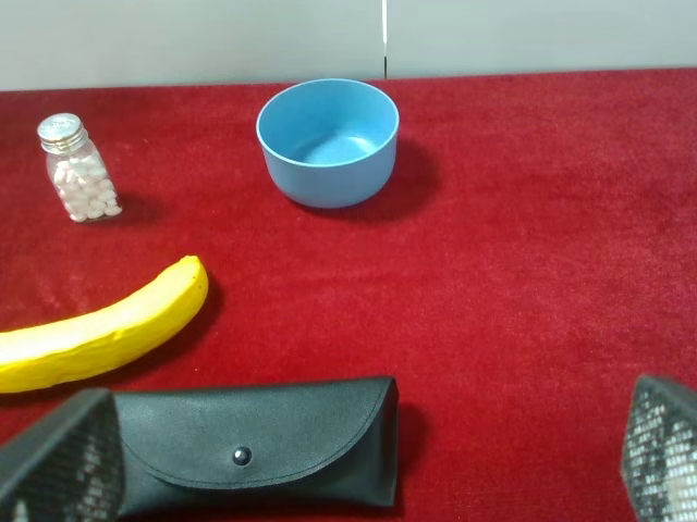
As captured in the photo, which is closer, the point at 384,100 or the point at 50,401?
the point at 50,401

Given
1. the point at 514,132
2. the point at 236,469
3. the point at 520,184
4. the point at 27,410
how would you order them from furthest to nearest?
the point at 514,132, the point at 520,184, the point at 27,410, the point at 236,469

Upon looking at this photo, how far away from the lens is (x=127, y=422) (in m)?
0.375

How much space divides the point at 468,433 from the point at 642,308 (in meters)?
0.155

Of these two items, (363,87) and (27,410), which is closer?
(27,410)

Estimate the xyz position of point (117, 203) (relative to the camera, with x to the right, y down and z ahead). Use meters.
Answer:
(-0.186, -0.050, 0.536)

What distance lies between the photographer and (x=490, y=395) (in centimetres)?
41.1

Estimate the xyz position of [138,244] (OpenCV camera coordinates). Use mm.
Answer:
(-163, -17, 518)

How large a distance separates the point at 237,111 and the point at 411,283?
0.877 feet

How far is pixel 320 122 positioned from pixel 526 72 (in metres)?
0.230

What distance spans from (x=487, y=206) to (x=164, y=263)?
256 millimetres

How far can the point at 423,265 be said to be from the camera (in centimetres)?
48.6

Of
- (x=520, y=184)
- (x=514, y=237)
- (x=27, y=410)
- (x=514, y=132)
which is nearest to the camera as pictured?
(x=27, y=410)

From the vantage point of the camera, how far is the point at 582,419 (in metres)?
0.397

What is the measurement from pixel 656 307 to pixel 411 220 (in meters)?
0.185

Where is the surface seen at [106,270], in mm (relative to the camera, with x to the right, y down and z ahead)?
(-183, 4, 501)

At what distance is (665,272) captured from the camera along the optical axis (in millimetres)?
468

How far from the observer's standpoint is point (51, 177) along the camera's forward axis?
0.505m

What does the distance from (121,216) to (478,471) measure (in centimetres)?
34.3

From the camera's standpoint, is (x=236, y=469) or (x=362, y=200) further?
(x=362, y=200)

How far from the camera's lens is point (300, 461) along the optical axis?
0.354m

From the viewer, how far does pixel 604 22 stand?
0.628 m

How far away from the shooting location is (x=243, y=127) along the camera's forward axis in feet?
2.003
